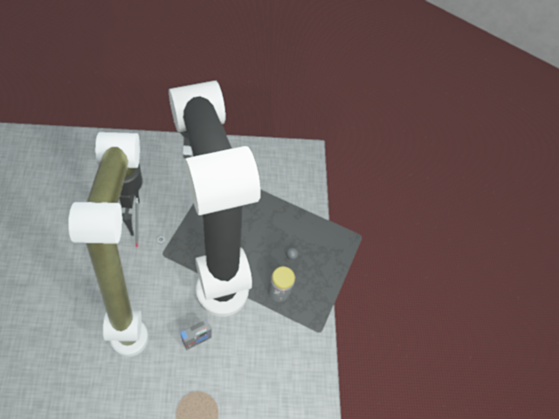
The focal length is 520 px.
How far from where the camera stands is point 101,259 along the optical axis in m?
0.95

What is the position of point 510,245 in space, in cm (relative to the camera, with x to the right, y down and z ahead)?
(112.8, 17.8, 263.1)

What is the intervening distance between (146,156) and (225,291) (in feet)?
1.83

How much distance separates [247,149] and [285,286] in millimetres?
473

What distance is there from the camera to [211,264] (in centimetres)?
117.4

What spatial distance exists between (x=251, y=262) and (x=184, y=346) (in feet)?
0.97

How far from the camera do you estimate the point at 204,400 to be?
1.26m

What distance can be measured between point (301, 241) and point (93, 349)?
2.065 feet

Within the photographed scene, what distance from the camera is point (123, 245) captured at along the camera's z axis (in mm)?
1428

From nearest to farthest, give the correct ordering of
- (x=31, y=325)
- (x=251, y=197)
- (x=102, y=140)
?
(x=251, y=197) < (x=102, y=140) < (x=31, y=325)

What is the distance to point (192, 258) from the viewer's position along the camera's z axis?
1.43m

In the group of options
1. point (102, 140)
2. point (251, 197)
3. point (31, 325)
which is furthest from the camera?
point (31, 325)

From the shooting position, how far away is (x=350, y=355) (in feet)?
7.47

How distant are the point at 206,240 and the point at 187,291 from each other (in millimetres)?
340

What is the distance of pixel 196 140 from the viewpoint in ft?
3.43

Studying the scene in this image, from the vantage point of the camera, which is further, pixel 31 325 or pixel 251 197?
pixel 31 325

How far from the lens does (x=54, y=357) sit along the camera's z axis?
126.8 cm

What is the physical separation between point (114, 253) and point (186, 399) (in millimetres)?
489

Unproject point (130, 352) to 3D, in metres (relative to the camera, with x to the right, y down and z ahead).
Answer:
(-0.366, 0.351, 1.264)

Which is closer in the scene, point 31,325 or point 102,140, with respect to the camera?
point 102,140

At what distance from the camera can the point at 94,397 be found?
123.7 cm

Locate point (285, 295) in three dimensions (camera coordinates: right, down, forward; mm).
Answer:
(14, 224, 1360)
